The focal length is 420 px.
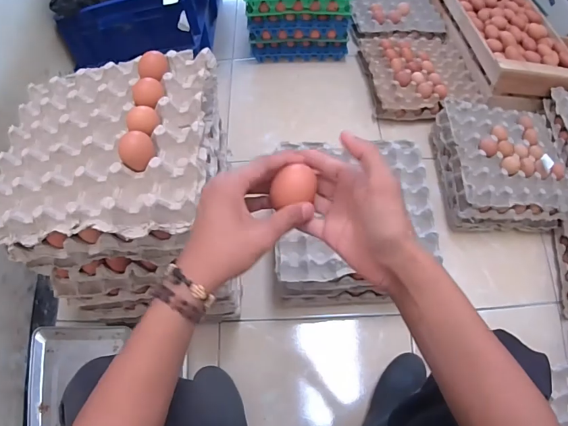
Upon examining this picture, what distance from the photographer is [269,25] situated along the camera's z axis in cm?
110.2

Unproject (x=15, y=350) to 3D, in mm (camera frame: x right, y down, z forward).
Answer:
(-537, 257, 669)

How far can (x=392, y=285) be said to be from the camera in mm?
325

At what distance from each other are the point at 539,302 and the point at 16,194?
1046 mm

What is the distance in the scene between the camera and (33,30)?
0.75m

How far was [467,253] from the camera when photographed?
35.07 inches

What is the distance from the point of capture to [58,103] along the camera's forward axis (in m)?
0.55

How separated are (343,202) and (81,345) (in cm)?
61.4

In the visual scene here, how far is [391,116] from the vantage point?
1061 millimetres

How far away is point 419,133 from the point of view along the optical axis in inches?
41.87

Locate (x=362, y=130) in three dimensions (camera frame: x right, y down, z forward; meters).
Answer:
(0.208, -0.222, 1.084)

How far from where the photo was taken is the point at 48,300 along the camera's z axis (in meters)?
0.82

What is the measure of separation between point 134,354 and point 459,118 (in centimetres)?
87.9

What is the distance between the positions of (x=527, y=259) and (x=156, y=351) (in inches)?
36.07

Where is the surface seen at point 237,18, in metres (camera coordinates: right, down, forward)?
(-0.153, -0.677, 1.319)

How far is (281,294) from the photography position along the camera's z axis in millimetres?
819
